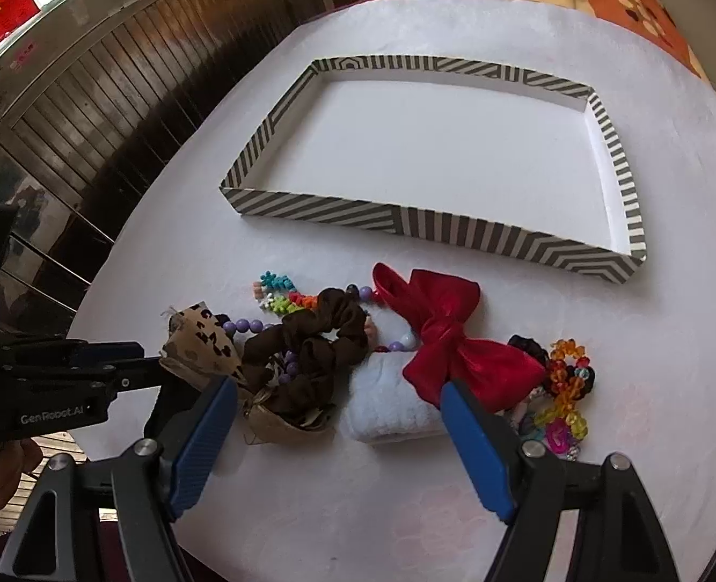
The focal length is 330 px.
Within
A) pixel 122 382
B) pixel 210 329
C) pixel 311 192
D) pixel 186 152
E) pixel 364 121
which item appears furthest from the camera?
pixel 186 152

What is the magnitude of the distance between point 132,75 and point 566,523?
674 millimetres

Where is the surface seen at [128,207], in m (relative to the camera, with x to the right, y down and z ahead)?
(-0.352, -0.131, 0.406)

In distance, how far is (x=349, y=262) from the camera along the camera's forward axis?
0.771ft

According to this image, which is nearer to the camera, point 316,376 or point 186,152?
point 316,376

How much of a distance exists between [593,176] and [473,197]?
129mm

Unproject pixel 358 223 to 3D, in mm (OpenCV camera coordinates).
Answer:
(1, -49, 234)

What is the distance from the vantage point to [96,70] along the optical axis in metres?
0.261

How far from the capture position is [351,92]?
331mm

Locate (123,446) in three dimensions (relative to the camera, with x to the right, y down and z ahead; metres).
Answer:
(-0.195, 0.132, 0.202)

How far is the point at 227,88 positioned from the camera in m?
0.493

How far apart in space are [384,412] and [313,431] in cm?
4.9

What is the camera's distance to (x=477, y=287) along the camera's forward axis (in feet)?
0.640

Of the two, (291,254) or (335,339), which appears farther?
(291,254)

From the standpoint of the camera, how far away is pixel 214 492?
18.0 cm

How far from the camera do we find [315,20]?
43.2cm

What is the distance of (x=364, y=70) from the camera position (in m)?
0.325

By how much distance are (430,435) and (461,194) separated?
177 millimetres

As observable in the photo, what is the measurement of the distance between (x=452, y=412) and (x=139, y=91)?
54.8 centimetres

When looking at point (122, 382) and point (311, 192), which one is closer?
point (122, 382)

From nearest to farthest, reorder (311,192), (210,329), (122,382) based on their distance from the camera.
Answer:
(122,382) → (210,329) → (311,192)

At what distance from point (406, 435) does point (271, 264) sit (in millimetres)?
159

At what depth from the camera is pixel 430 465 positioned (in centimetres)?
16.9
